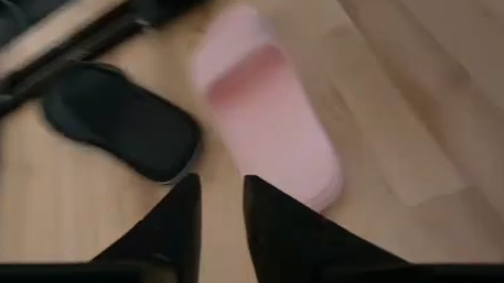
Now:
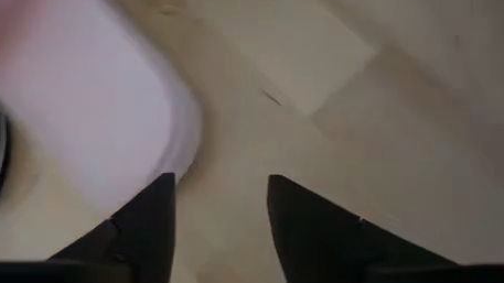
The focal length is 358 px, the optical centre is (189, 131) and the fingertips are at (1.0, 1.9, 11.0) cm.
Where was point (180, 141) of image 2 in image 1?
[332, 189]
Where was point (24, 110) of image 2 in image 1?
[233, 139]
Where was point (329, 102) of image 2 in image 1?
[424, 203]
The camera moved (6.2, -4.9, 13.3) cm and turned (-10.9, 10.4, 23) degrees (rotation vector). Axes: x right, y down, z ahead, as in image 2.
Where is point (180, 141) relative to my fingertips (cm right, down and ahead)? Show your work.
In image 1: (332, 189)
Lens distortion: small
Corrected for the turn = (332, 189) rotated by (10.9, -10.4, -23) degrees = (260, 76)
Disparity in x = 260 - 180 = 80 px
Pixels from centre = 260 - 189 = 71 px
Depth = (focal length * move right - pixels from centre * move ahead) / disparity = (358 * 6.2 - 71 * 13.3) / 80 = (2219.6 - 944.3) / 80 = 1275.3 / 80 = 15.9 cm
Right of the camera = (x - centre x) * depth / focal length = (180 - 189) * 15.9 / 358 = -0.4 cm
Down from the camera = (y - centre y) * depth / focal length = (141 - 131) * 15.9 / 358 = 0.4 cm
From the fingertips = (right, down, depth) - fingertips = (-0.4, 0.4, 15.9) - (1.0, 1.9, 11.0) = (-1.4, -1.5, 4.9) cm
Between the fingers? no
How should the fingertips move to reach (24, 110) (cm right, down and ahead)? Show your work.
In image 1: (233, 139)
Lens distortion: small
Corrected for the turn = (233, 139) rotated by (10.9, -10.4, -23) degrees = (155, 67)
Disparity in x = 155 - 24 = 131 px
Pixels from centre = 155 - 189 = -34 px
Depth = (focal length * move right - pixels from centre * move ahead) / disparity = (358 * 6.2 - (-34) * 13.3) / 131 = (2219.6 - (-452.2)) / 131 = 2671.8 / 131 = 20.4 cm
Right of the camera = (x - centre x) * depth / focal length = (24 - 189) * 20.4 / 358 = -9.4 cm
Down from the camera = (y - centre y) * depth / focal length = (110 - 131) * 20.4 / 358 = -1.2 cm
From the fingertips = (right, down, depth) - fingertips = (-9.4, -1.2, 20.4) - (1.0, 1.9, 11.0) = (-10.4, -3.1, 9.4) cm
Between the fingers? no
